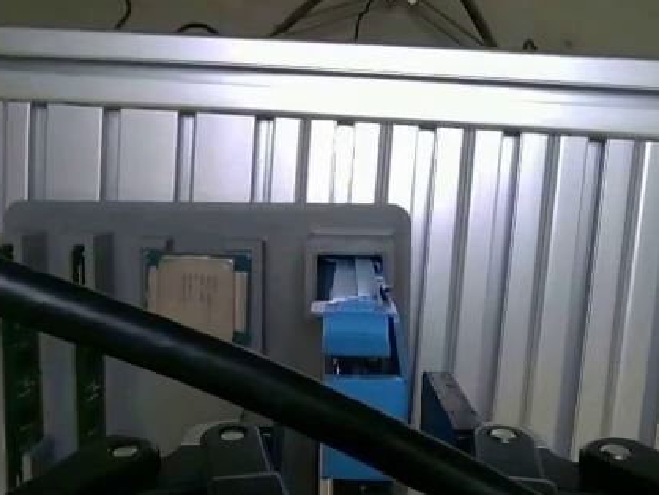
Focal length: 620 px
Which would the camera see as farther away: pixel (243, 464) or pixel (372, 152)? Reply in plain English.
Out of pixel (243, 464) and pixel (372, 152), the one further from the camera is pixel (372, 152).
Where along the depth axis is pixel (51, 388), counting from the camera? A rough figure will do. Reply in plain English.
By my estimate, pixel (51, 388) is 32 centimeters from the camera.
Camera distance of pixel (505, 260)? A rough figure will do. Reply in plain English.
Relative to the camera, pixel (505, 260) sits at a depth of 31 centimeters.
